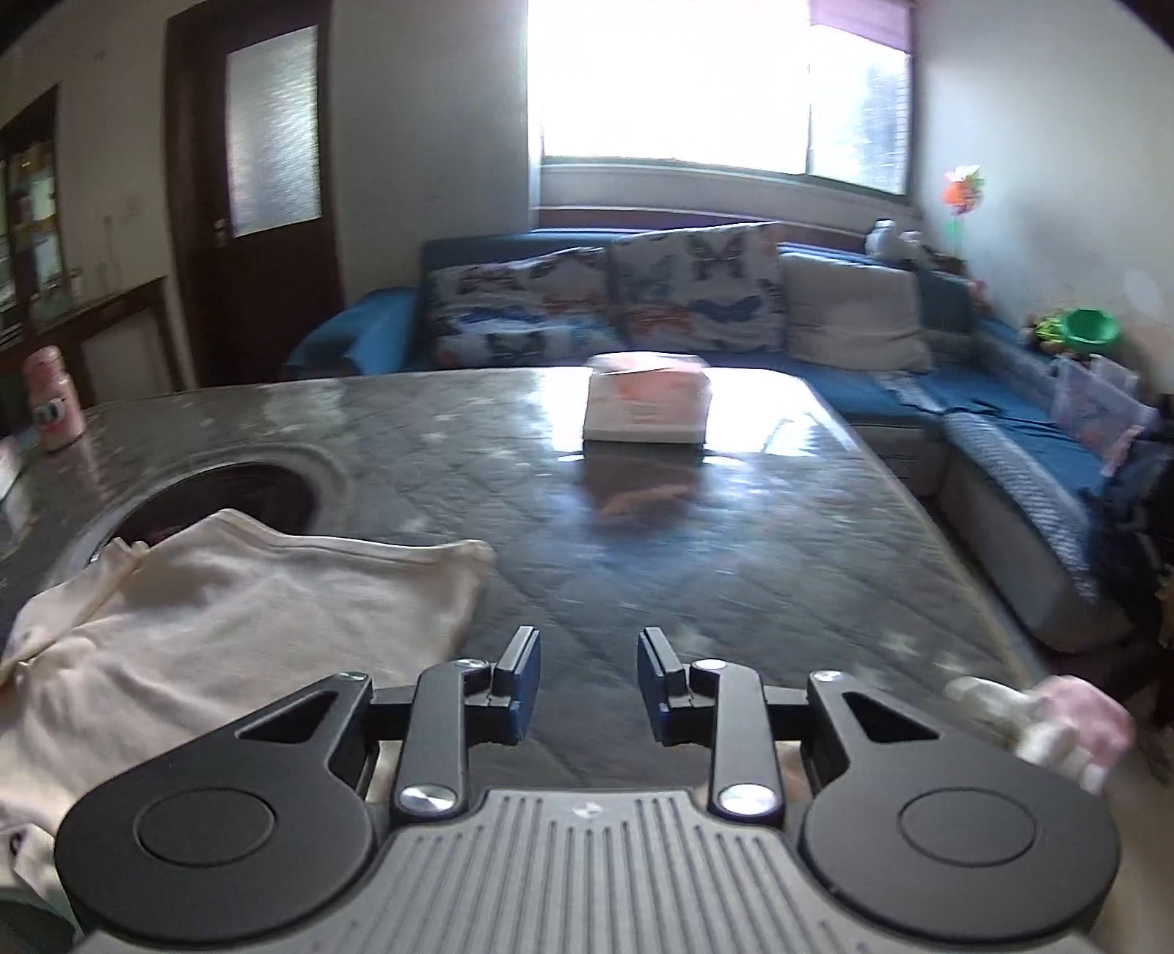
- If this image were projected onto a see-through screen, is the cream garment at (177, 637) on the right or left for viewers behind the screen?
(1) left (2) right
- (2)
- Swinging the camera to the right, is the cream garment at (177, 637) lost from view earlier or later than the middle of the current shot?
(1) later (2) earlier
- (2)
